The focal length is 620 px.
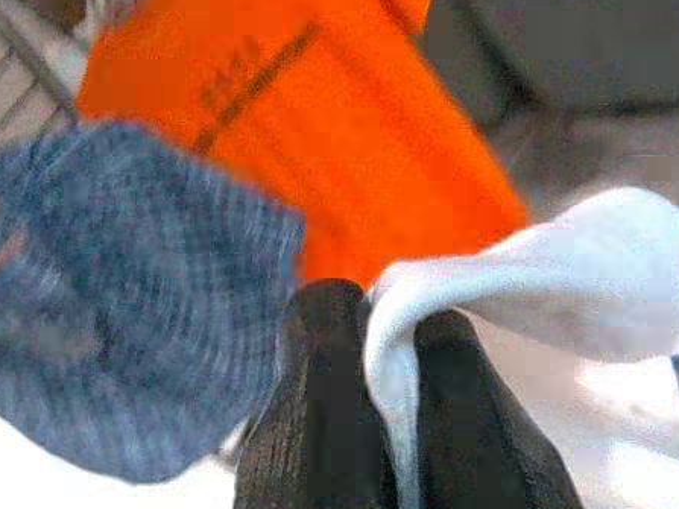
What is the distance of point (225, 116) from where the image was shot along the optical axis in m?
0.79

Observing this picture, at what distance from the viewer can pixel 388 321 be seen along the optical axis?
0.233 ft

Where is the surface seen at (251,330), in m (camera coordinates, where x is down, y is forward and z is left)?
(0.083, 0.656, 0.096)

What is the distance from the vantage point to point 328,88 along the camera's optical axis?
793mm

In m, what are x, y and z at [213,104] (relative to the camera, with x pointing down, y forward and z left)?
(-0.190, 0.779, 0.161)

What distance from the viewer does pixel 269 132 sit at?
2.638 feet

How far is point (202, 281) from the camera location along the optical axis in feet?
2.08

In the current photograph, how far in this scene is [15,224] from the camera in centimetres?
59.2

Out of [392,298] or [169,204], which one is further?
[169,204]

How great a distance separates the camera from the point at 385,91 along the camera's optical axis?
80.4 centimetres

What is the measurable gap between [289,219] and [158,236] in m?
0.13

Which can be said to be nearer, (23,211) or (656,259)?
(656,259)

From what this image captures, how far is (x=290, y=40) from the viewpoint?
75.3 centimetres

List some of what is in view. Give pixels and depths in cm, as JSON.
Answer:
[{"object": "white garment", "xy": [574, 280], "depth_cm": 8.2}]

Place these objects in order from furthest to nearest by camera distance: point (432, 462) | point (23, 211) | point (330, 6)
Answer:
1. point (330, 6)
2. point (23, 211)
3. point (432, 462)

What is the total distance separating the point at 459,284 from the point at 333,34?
73.1 cm

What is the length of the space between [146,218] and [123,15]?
274 millimetres
